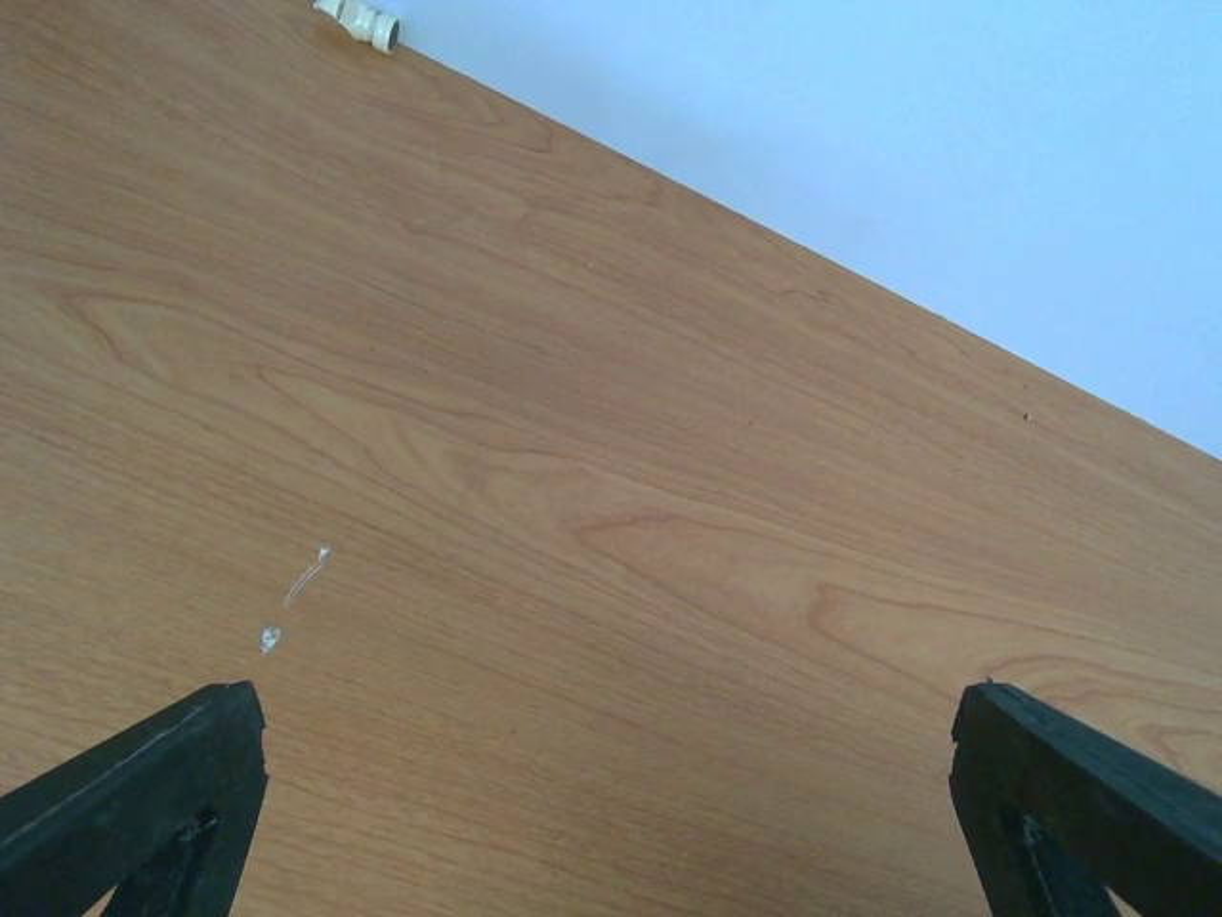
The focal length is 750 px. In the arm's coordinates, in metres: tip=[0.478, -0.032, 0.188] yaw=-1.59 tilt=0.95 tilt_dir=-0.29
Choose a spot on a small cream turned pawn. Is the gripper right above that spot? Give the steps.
Small cream turned pawn: pixel (371, 27)
Where the gripper would land: (425, 796)
Offset right in the picture: about -0.065 m
Offset up in the picture: about 0.345 m
Picture right, in the arm's axes = (cos(yaw), sin(yaw)) = (cos(-1.59), sin(-1.59)) = (-0.019, -1.000)
Picture up, in the arm's axes = (-sin(yaw), cos(yaw)) = (1.000, -0.019)
Move = offset right * picture right + offset up * picture up = -0.065 * (-0.019, -1.000) + 0.345 * (1.000, -0.019) = (0.346, 0.058) m
New position = tip + move = (0.478, -0.032) + (0.346, 0.058) = (0.824, 0.026) m
Length of the move = sqrt(0.346^2 + 0.058^2) = 0.351 m
Lined up (within 0.02 m)? 0.351 >= 0.02, so no
